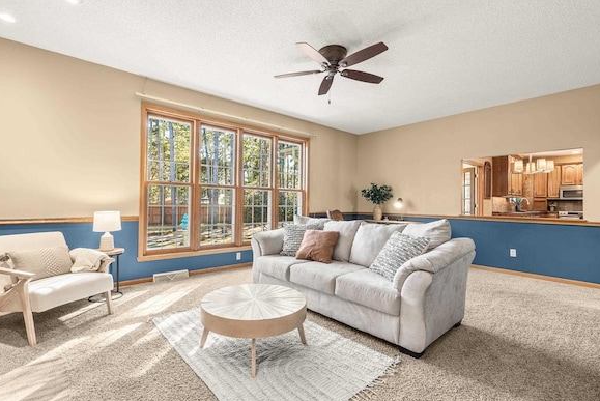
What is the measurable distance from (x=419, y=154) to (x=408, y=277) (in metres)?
4.42

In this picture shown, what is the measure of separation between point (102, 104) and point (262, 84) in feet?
6.75

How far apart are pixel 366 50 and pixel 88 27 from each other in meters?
2.62

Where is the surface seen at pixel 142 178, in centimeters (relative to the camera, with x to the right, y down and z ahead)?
(-215, -30, 396)

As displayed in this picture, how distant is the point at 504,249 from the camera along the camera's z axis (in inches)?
197

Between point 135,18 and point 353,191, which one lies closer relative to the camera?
point 135,18

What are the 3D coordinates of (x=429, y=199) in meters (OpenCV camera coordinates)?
(2.53, -0.02, 5.92)

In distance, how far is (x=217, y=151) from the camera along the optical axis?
4823 millimetres

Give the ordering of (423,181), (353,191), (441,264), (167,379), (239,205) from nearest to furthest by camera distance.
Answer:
(167,379) → (441,264) → (239,205) → (423,181) → (353,191)

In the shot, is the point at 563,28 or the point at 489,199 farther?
the point at 489,199

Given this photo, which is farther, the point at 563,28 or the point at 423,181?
the point at 423,181

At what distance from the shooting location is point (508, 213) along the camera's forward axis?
20.0 feet

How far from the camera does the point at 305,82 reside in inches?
159

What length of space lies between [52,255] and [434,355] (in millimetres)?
3461

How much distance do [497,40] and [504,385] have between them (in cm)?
304

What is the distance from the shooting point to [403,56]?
3.35 metres

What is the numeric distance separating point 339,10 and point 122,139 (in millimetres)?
3034

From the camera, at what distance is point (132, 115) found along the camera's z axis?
3.86m

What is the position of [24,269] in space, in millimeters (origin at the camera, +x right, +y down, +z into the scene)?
(-2435, 613, 2510)

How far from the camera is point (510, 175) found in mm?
6566

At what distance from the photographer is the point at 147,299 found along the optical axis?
3275 millimetres

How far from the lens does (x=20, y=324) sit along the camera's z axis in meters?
2.53

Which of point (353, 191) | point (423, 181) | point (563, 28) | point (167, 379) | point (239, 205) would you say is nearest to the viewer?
point (167, 379)
